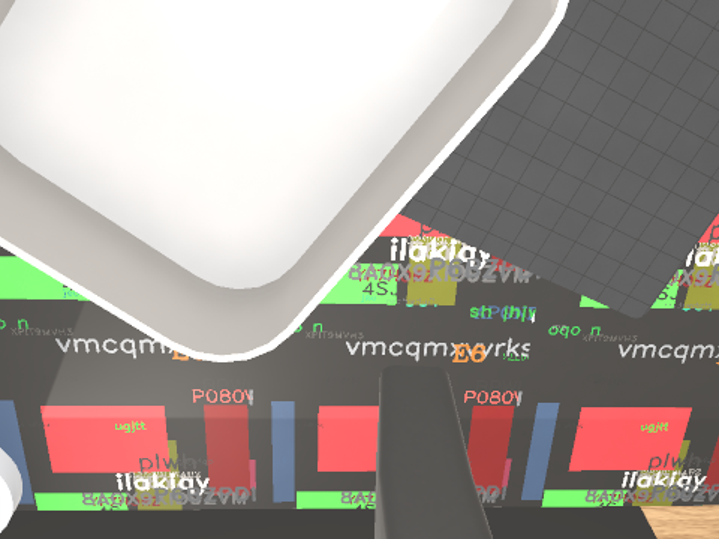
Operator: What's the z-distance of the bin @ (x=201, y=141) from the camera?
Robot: about 40.9 cm
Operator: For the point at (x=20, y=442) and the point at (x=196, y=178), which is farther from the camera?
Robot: the point at (x=20, y=442)
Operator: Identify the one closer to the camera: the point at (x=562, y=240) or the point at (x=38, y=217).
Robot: the point at (x=38, y=217)
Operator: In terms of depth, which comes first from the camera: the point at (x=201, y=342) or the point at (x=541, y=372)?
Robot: the point at (x=201, y=342)
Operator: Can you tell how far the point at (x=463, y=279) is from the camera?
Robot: about 45.6 cm
